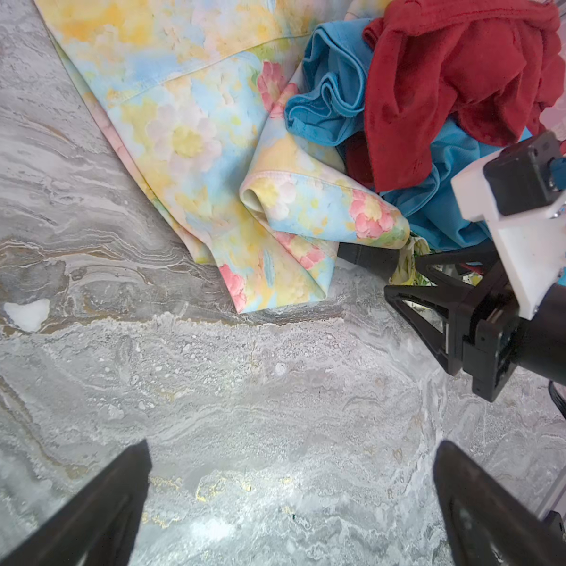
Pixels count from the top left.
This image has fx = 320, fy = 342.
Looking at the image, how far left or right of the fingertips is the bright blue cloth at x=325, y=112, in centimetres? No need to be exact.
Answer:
3 cm to the right.
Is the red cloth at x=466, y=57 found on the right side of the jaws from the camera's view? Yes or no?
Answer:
Yes.
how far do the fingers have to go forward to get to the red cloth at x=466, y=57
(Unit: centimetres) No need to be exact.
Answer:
Approx. 22 cm.
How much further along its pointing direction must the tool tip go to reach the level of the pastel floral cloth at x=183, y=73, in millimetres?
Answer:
Approx. 214 mm.
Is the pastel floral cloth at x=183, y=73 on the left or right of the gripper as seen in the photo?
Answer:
Left.
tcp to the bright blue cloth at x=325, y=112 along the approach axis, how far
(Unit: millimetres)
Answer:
Approx. 220 mm.
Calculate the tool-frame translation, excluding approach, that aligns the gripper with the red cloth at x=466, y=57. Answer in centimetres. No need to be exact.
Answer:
13 cm to the right; 12 cm up.
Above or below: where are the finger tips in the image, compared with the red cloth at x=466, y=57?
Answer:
Below.
